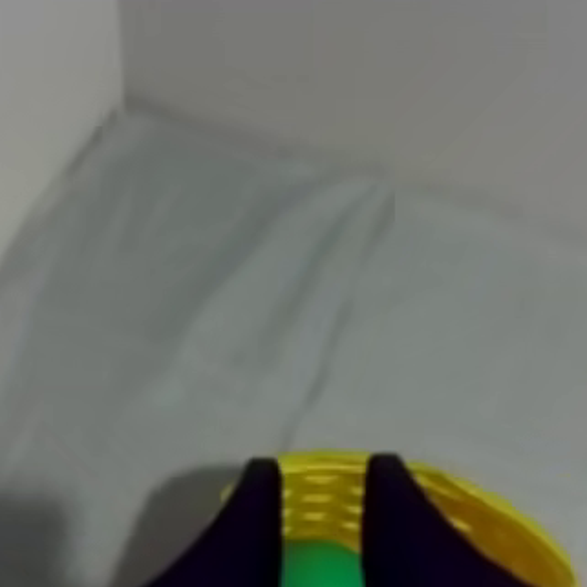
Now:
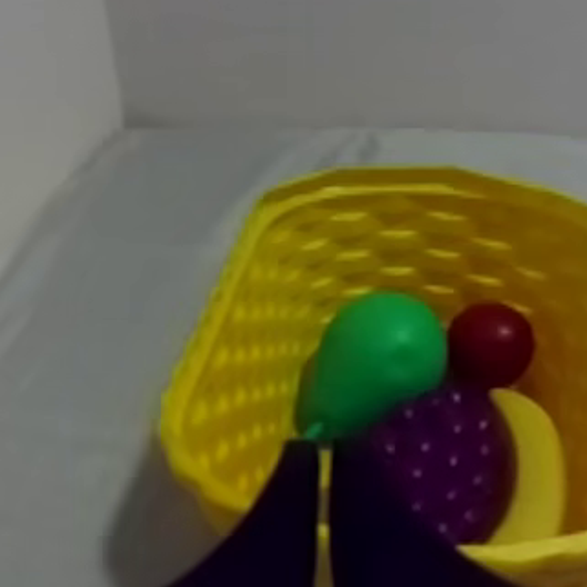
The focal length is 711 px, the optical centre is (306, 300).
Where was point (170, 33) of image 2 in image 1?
[187, 24]
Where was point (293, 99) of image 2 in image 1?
[312, 129]
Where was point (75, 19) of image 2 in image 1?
[75, 4]
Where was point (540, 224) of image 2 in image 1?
[517, 531]
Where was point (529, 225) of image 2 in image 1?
[506, 526]
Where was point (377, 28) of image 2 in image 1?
[426, 91]
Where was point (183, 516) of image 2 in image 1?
out of view
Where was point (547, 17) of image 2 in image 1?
out of view
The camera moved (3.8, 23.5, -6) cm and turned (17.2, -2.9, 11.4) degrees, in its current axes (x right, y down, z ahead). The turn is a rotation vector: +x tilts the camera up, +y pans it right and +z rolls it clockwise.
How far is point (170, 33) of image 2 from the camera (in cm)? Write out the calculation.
In image 1: (187, 24)
Lens distortion: too large to triangulate
Estimated depth ~ 67.8 cm
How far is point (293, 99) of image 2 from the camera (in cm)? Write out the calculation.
In image 1: (312, 129)
Lens distortion: too large to triangulate
Estimated depth ~ 68.9 cm
